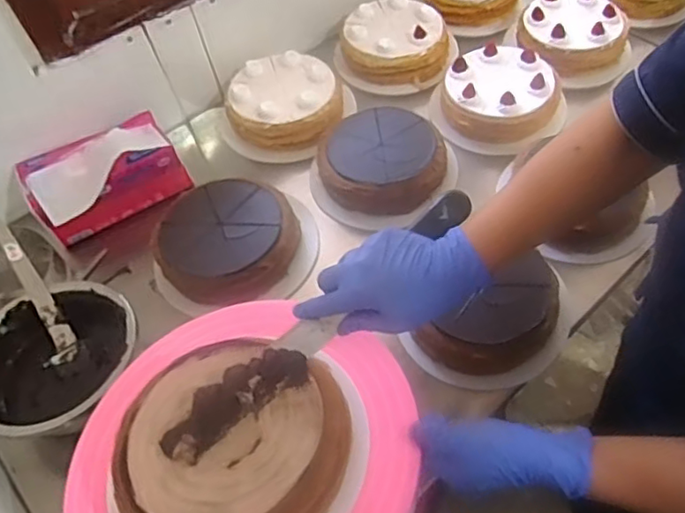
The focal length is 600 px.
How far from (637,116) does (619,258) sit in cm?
29.2

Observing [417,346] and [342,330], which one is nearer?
[342,330]

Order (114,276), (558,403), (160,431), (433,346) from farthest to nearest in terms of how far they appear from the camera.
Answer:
(558,403) → (114,276) → (433,346) → (160,431)

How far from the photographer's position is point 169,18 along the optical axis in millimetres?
887

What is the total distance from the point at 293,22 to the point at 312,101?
0.224 meters

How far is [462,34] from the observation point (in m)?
1.045

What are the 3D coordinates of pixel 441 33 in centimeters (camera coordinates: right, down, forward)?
(16.9, -37.5, 99.1)

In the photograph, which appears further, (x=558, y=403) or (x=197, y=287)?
(x=558, y=403)

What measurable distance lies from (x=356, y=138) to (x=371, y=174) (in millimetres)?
67

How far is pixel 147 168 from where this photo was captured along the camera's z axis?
85.7 centimetres

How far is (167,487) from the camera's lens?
18.58 inches

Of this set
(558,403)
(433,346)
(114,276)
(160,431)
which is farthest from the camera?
(558,403)

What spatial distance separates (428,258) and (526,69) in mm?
549

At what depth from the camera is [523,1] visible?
1065mm

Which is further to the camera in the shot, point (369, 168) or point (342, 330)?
point (369, 168)

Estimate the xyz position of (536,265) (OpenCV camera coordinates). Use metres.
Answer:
(0.219, 0.010, 0.655)

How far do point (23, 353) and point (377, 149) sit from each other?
48.0 centimetres

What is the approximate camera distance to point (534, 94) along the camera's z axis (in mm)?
853

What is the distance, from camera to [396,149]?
2.673ft

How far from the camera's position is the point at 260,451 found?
47.4 centimetres

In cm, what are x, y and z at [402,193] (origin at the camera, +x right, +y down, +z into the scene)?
(8.2, -8.5, 80.0)

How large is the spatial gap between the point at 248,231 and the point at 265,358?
0.983ft

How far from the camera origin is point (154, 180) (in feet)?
2.850
